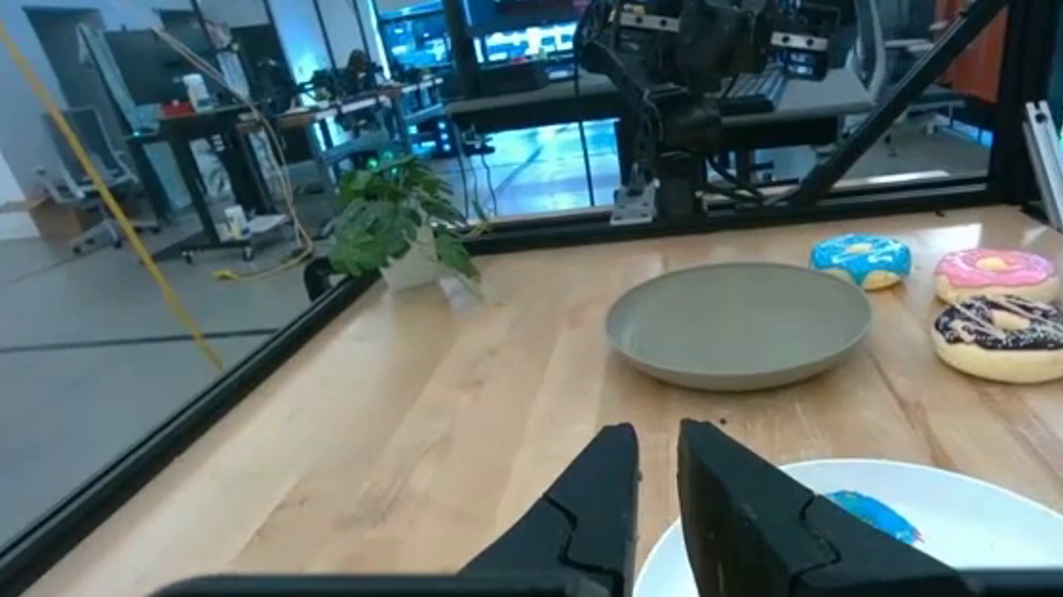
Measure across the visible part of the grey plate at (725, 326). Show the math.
True size ≈ 18.8 cm
Edges: (607, 333), (869, 321)
Size in the image = sqrt((869 - 607)^2 + (333 - 321)^2) = 262 px
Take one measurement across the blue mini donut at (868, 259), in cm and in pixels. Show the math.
True size ≈ 8.0 cm
Edges: (811, 262), (909, 262)
Size in the image = 909 - 811 = 98 px
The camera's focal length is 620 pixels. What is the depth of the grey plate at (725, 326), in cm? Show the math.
Depth = focal length * true size / size in the image = 620 * 18.8 / 262 = 44.5 cm
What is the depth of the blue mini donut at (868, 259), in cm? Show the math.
Depth = focal length * true size / size in the image = 620 * 8.0 / 98 = 50.6 cm
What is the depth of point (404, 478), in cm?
37.3
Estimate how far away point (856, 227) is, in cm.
67.8
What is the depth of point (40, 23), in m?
3.33
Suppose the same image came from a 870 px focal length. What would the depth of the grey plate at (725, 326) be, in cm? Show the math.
Depth = focal length * true size / size in the image = 870 * 18.8 / 262 = 62.4 cm
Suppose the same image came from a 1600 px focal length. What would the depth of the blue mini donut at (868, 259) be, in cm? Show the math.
Depth = focal length * true size / size in the image = 1600 * 8.0 / 98 = 130.6 cm
